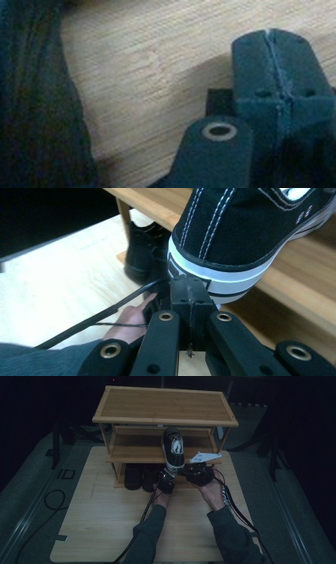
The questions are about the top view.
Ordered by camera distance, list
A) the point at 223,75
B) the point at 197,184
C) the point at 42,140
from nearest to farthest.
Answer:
the point at 197,184
the point at 42,140
the point at 223,75

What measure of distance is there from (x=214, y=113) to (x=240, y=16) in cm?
5.1

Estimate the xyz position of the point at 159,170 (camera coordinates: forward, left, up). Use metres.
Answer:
(0.108, 0.002, -0.019)

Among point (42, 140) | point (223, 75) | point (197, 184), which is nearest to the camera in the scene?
point (197, 184)

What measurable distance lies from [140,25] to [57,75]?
3.9 cm

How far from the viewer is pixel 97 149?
114 millimetres

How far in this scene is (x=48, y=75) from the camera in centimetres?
9.5

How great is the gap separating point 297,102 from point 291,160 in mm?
12

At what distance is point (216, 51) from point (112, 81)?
31 mm

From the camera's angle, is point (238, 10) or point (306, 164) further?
point (238, 10)

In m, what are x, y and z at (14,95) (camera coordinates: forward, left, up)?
(0.092, 0.032, 0.000)

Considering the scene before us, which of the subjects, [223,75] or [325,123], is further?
[223,75]

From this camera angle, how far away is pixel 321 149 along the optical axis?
73 mm

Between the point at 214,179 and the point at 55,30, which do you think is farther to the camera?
the point at 55,30

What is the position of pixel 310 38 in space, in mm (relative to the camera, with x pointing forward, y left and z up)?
(116, -42, 16)

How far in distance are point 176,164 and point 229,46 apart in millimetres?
63

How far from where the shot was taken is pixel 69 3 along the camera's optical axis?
139 mm

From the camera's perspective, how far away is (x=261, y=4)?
0.410 feet

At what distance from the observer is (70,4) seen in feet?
0.455

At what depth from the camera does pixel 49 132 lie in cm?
8.8

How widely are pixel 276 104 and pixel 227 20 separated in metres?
0.057

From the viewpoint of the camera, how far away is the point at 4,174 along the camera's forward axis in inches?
3.21

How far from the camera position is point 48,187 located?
0.273 feet
